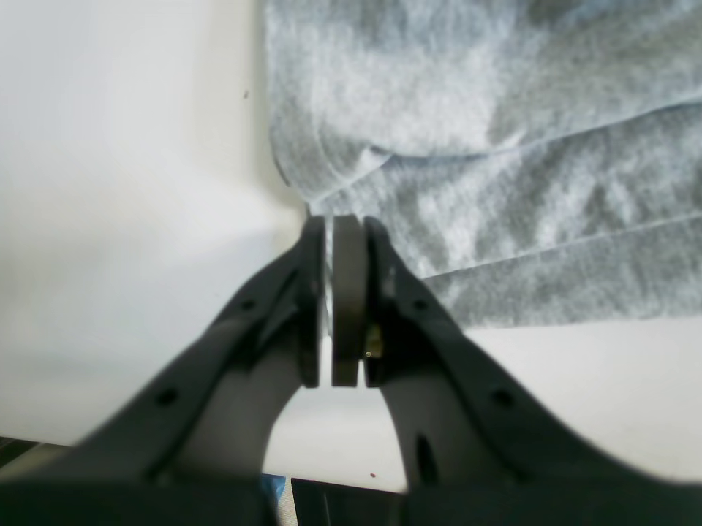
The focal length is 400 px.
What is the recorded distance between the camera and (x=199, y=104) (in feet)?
0.60

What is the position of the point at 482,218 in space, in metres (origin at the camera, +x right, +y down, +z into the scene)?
(0.048, -0.017, 0.149)

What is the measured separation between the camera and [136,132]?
20.3 cm

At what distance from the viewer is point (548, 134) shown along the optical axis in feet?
0.46

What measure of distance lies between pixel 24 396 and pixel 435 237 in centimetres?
35.9

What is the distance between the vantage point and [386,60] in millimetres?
148

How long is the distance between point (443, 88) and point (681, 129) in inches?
2.99

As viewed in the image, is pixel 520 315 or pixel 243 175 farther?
pixel 243 175

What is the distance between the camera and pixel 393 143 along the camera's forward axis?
0.508 feet

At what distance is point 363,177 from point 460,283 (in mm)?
58

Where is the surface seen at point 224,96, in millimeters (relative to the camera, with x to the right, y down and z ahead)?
(-57, -75, 178)

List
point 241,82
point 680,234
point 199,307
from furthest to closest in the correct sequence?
1. point 199,307
2. point 241,82
3. point 680,234

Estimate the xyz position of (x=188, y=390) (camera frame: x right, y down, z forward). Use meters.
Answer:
(-0.026, 0.020, 0.061)

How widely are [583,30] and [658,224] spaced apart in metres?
0.07

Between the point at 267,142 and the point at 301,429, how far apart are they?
145mm

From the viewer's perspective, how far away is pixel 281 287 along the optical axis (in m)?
0.09

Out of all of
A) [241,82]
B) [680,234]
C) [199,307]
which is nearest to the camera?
[680,234]

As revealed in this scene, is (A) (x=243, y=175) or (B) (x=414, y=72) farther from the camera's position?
(A) (x=243, y=175)

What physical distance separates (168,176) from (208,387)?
170mm

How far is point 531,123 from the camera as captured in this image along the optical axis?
14.0cm

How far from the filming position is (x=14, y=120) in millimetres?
239

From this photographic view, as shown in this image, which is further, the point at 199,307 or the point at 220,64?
the point at 199,307

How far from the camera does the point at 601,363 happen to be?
0.15 meters
